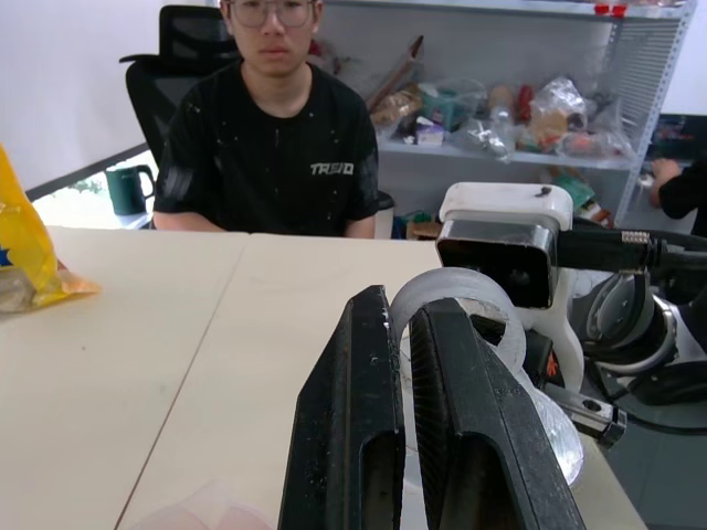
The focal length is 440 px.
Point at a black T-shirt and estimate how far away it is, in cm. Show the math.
Position in the image: (246, 168)
Endpoints: (166, 144), (377, 153)
Apparent span = sqrt((377 - 166)^2 + (153 - 144)^2) = 211 px
True span: about 43.5 cm
Depth = focal length * true span / apparent span = 440 * 43.5 / 211 = 90.7 cm
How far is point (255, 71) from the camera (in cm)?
82.1
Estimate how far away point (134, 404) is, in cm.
37.5
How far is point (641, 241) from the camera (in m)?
0.156
